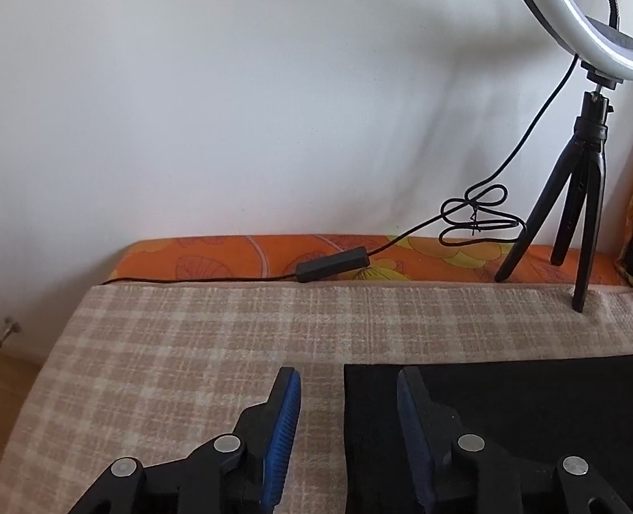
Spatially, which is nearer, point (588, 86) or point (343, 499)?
point (343, 499)

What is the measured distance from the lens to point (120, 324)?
0.289 metres

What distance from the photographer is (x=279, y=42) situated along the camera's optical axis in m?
0.284

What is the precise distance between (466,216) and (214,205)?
10.73 inches

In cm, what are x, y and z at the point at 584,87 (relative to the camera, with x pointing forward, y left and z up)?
(26.0, -27.4, 18.9)

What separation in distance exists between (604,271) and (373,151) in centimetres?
32.5

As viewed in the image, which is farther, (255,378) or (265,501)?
(255,378)

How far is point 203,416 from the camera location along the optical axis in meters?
0.212

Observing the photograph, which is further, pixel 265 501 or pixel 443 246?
pixel 443 246

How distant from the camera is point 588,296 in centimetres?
28.6

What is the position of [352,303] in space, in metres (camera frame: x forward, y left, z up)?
(0.296, -0.031, -0.039)

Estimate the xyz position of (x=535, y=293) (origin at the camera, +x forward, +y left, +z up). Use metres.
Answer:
(0.293, -0.213, -0.032)

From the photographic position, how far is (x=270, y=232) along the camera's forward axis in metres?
0.407

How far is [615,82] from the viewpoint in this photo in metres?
0.184

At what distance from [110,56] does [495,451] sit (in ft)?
1.442

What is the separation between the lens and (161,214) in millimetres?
403

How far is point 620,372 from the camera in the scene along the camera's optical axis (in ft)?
0.644

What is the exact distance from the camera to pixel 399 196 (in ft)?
1.203

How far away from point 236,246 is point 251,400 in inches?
8.19

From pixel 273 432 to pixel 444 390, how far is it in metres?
0.166

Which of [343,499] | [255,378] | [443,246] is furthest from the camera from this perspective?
[443,246]

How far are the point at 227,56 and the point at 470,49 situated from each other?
0.229 meters

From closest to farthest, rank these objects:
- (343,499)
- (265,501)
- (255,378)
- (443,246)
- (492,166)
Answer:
(265,501) → (343,499) → (255,378) → (492,166) → (443,246)
